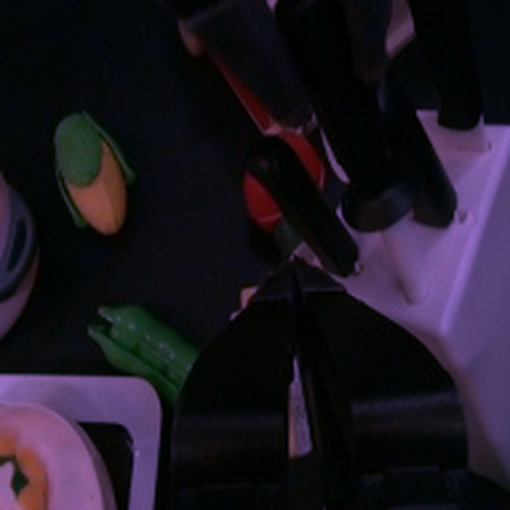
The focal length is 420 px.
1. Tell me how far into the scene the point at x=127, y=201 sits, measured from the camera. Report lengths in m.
0.336
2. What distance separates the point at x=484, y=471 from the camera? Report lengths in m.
0.223
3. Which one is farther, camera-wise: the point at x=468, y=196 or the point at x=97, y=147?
point at x=97, y=147
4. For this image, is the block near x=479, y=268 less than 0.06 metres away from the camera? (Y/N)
N
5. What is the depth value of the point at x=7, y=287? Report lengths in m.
0.277
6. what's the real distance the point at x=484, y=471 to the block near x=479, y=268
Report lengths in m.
0.113
